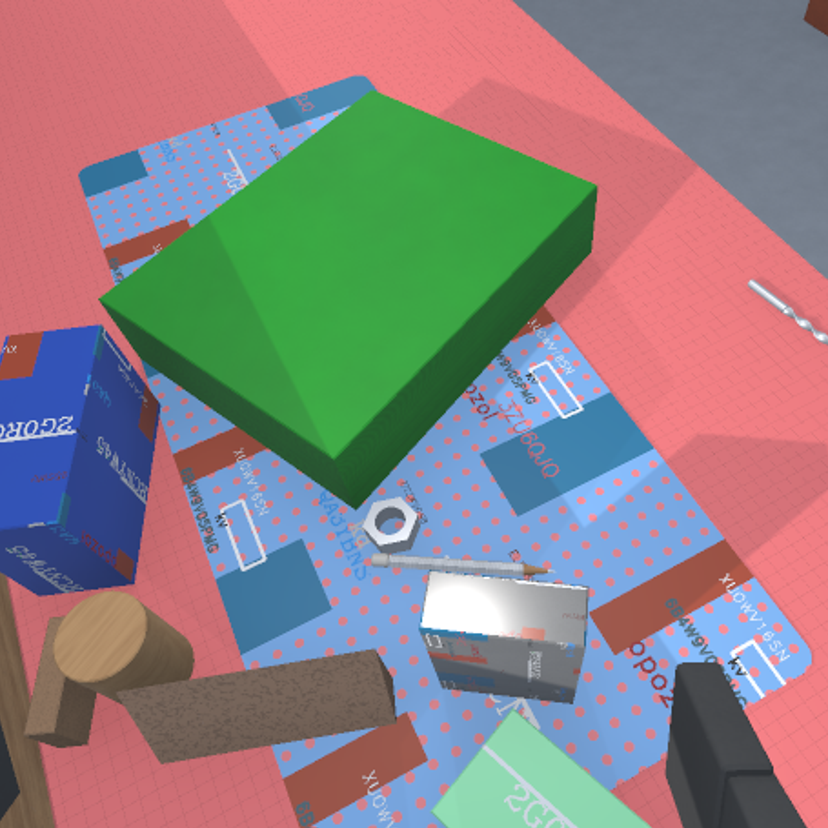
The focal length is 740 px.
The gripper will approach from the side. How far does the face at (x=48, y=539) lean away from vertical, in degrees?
about 0°
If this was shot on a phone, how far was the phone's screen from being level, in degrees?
about 35°
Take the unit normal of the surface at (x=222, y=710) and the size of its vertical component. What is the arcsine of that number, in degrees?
about 23°
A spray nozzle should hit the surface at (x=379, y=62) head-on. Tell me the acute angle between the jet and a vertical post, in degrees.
about 0°
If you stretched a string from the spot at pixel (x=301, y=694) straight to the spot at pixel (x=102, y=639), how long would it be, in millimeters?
about 89 mm
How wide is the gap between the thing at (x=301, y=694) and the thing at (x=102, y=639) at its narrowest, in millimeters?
about 6 mm
